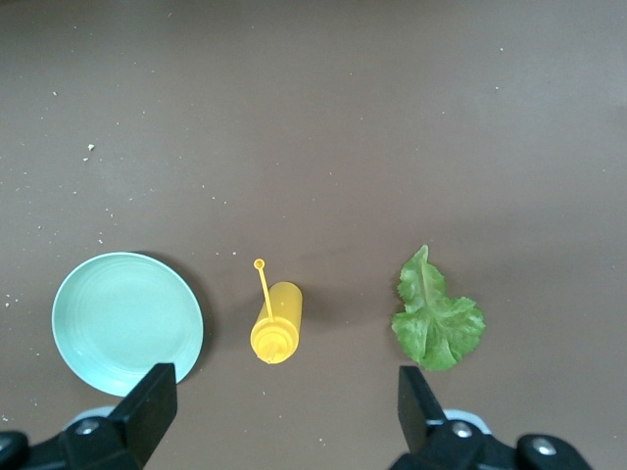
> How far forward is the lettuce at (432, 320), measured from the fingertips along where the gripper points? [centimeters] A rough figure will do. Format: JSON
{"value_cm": 33}
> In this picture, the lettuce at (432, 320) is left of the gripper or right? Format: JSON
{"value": "right"}
